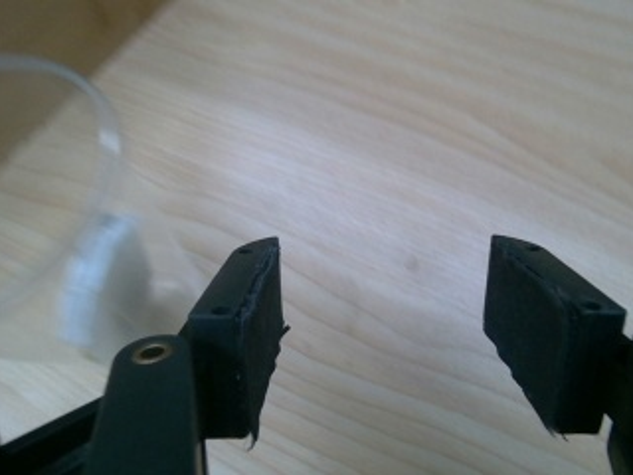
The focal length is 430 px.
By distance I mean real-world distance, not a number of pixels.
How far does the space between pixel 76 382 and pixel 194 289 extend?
0.05 m

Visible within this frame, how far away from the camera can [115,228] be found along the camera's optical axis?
10.8 centimetres

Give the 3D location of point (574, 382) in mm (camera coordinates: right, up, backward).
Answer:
(43, -24, -68)

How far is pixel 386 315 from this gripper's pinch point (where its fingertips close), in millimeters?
58

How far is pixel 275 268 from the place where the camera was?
0.10 meters

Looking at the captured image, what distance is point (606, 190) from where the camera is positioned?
0.18 metres

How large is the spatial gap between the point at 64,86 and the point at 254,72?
9.6 cm

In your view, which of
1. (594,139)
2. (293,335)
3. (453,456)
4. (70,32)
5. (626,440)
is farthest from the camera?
(70,32)

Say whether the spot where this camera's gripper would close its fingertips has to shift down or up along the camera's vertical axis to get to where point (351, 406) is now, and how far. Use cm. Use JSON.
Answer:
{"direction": "down", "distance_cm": 5.1}

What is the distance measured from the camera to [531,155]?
0.19 m

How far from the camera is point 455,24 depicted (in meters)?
0.23

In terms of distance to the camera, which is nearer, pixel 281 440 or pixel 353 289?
pixel 281 440

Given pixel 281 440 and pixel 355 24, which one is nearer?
pixel 281 440

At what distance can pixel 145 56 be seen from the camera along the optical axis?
243 mm

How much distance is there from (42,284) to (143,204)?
0.05 metres

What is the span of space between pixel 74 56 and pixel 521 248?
0.773ft

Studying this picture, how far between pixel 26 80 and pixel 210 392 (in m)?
0.21

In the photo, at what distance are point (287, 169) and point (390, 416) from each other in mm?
114

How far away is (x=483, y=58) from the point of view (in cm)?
22.2

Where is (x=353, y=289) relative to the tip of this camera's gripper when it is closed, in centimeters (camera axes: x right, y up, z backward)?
(-0.2, -1.2, -5.9)

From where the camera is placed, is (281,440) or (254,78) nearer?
(281,440)

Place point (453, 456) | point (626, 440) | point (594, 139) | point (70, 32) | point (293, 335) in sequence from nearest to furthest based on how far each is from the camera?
point (626, 440) → point (453, 456) → point (293, 335) → point (594, 139) → point (70, 32)

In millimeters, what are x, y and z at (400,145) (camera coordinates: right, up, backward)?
(40, 43, -201)

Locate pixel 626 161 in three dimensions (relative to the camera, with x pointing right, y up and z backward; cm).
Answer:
(14.2, 3.5, -18.6)

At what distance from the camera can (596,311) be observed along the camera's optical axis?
65mm

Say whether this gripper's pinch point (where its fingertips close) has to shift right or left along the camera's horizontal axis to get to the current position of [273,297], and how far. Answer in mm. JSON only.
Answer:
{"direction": "left", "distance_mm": 26}

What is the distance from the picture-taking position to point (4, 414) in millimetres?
161
